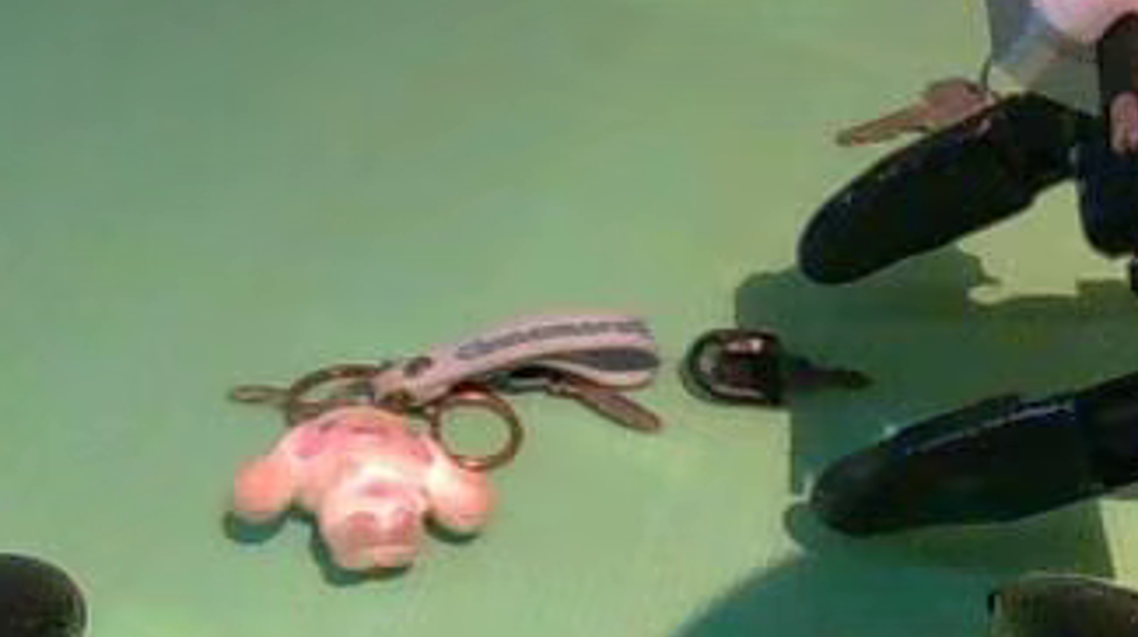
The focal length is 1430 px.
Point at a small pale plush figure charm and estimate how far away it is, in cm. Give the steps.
Position in the image: (369, 474)
Opposite edges: (278, 446), (461, 534)
Apparent size = sqrt((461 - 278)**2 + (534 - 446)**2) = 203 px
True size ~ 4.5 cm
Distance = focal length * true size / apparent size = 1430 * 4.5 / 203 = 31.7 cm
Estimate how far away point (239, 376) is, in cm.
35.0
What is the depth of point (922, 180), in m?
0.32
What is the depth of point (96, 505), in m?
0.32
